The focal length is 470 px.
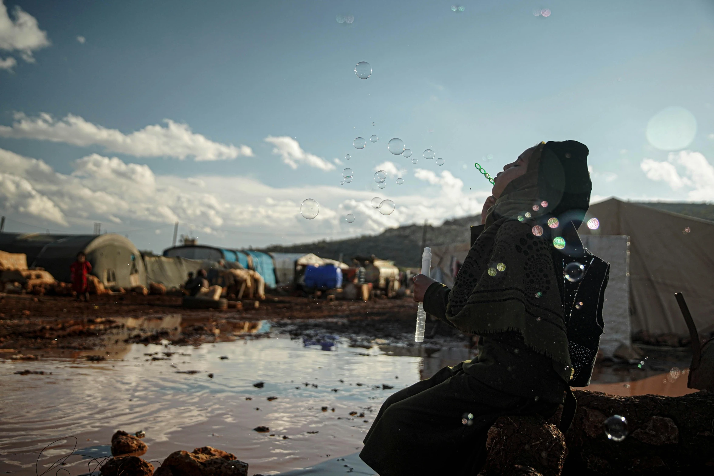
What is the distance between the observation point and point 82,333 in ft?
26.3

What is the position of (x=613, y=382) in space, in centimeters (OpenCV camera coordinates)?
(340, 192, 623)

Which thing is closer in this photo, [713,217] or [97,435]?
[97,435]

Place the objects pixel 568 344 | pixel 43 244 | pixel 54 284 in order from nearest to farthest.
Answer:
pixel 568 344
pixel 54 284
pixel 43 244

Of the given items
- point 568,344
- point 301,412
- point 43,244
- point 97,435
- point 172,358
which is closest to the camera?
point 568,344

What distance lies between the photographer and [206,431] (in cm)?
346

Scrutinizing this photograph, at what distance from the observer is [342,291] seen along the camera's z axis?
24.0m

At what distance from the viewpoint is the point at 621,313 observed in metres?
8.23

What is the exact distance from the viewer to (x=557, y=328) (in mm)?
1699

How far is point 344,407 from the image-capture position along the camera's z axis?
170 inches

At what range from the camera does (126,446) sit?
113 inches

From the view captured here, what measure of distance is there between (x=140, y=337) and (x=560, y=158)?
310 inches

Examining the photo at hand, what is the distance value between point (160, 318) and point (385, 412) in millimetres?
10773

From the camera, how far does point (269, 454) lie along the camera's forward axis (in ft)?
10.0

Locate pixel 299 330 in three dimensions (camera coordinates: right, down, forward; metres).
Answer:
(-1.31, 2.11, 10.65)

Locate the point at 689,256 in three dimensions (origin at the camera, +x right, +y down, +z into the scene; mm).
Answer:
(7886, 440, 11133)

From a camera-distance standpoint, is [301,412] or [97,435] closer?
[97,435]

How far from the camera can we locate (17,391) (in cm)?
413

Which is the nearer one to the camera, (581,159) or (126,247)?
(581,159)

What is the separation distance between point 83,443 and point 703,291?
41.6ft

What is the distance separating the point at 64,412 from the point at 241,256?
2578 centimetres

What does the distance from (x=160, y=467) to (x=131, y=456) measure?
20 cm

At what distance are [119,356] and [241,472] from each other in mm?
4470
